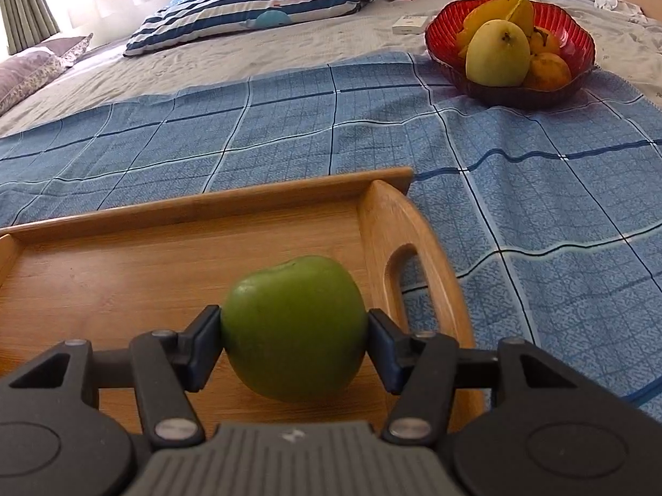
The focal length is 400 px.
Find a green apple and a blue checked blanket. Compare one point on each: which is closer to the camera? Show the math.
Green apple: at (296, 327), depth ≈ 11.4 cm
Blue checked blanket: at (542, 208), depth ≈ 22.9 cm
Compare the depths: 11.4 < 22.9
Answer: green apple
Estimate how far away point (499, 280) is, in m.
0.188
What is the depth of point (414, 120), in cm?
36.1
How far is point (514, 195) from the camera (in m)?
0.245
